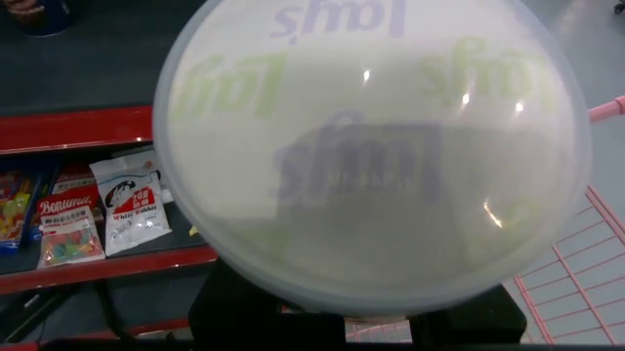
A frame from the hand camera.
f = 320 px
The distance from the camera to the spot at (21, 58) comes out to 39.9 centimetres.
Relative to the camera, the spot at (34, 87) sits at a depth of 36.6 centimetres.
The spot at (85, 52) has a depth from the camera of 41.0 centimetres.
